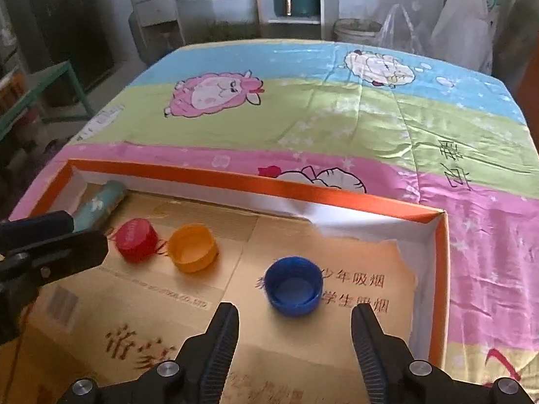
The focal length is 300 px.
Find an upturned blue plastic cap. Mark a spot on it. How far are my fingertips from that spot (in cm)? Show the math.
Where the fingertips would meet: pixel (299, 315), depth ≈ 12.9 cm
Upturned blue plastic cap: pixel (293, 286), depth ≈ 16.1 cm
Forward = object depth - fingertip depth = 16.1 - 12.9 = 3.2 cm
Right of the fingertips ≈ -0.3 cm
Down from the fingertips ≈ -0.7 cm
Distance = √(forward² + right² + down²) = √(3.2² + (-0.3)² + (-0.7)²) = 3.3 cm
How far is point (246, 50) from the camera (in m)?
0.383
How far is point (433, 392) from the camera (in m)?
0.064
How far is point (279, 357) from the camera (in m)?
0.141
